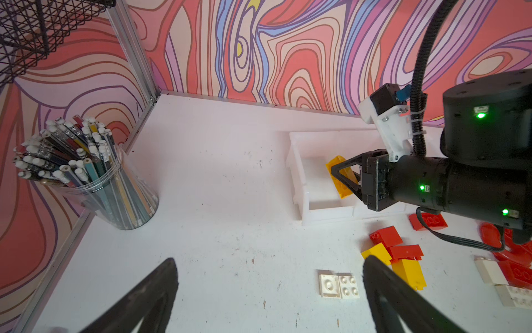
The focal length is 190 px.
Along the gripper's pointing direction, how far is the fingertip plane from the small white block near 329,287? Answer in centimeters.
Answer:
13.7
What lateral correction lines the TCP up with the small white block near 329,287? Answer in centimeters. Count right as positive.
Answer:
+11.1
How far from the tips of my gripper is the yellow brick near 407,268? Answer in centimeters.
Answer:
36.9
In the eye-in-hand camera, how far vertically is the small white block near 329,287 from the gripper's approach line? Answer in centimeters. Count down as positive.
Answer:
+23.8
